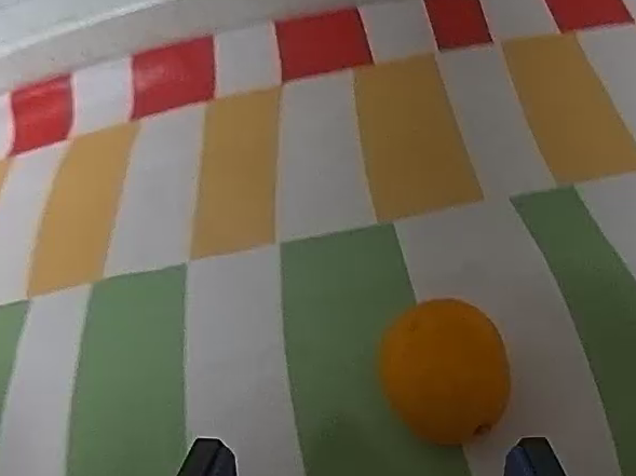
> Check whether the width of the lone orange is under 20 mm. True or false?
false
